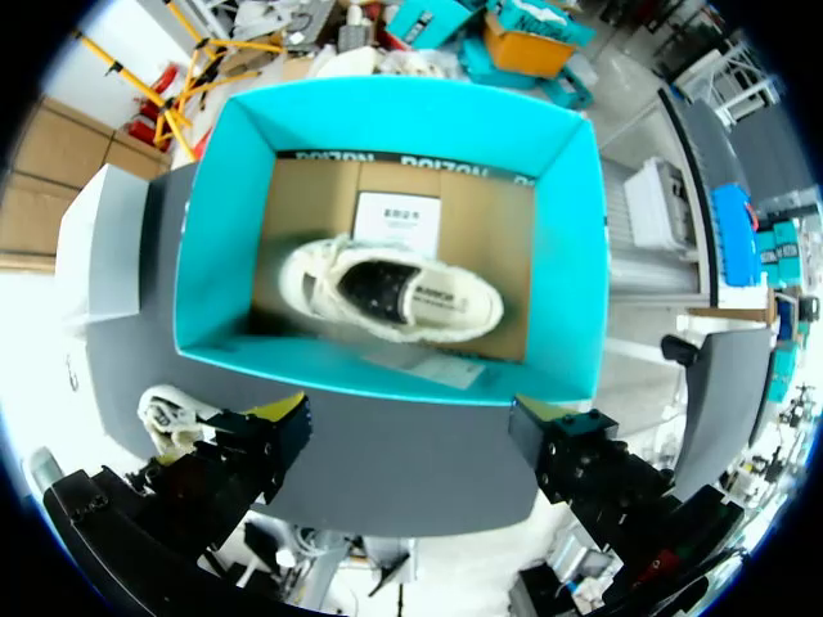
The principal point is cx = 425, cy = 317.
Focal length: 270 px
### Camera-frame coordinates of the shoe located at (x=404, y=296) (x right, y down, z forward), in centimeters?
(-0.8, -0.9, 27.9)

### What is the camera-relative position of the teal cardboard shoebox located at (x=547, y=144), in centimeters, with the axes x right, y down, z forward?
(15.9, -18.9, 25.4)

